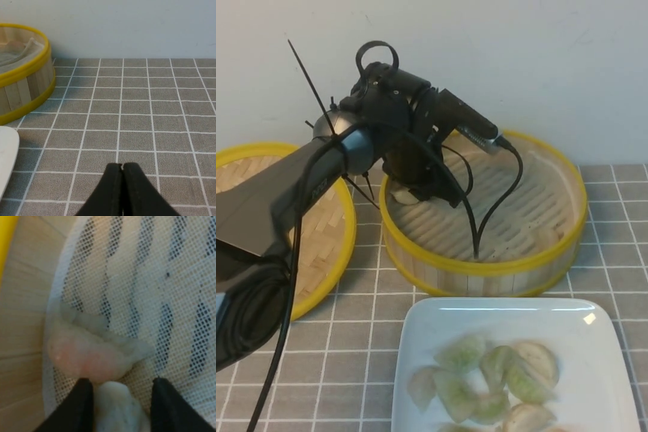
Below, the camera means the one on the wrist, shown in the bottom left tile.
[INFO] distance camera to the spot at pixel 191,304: 11.1 cm.
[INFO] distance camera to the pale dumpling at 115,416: 10.2 cm.
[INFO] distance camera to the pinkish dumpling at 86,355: 11.4 cm.
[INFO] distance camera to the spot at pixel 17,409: 11.3 cm.
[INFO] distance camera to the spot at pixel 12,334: 11.0 cm.
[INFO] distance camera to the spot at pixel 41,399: 12.5 cm.
